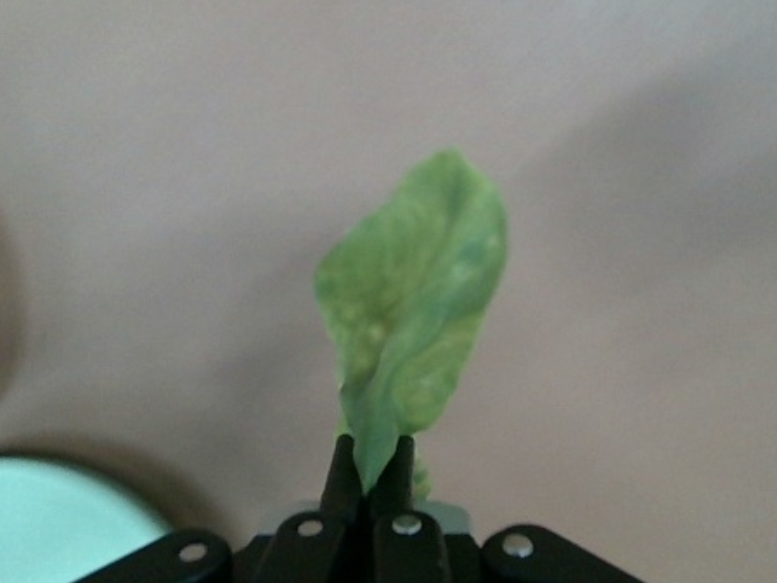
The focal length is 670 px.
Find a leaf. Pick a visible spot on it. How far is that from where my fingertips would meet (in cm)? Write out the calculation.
Where the fingertips would meet: at (375, 468), depth ≈ 16.4 cm
Leaf: at (412, 308), depth ≈ 15.1 cm
Ahead = object depth − fingertip depth = 15.1 − 16.4 = -1.3 cm
Right of the fingertips ≈ 0.9 cm
Down from the fingertips ≈ -4.1 cm
Total distance = √(ahead² + right² + down²) = √((-1.3)² + 0.9² + (-4.1)²) = 4.4 cm
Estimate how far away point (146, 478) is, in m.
0.350
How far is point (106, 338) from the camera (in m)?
0.337
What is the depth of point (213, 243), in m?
0.323
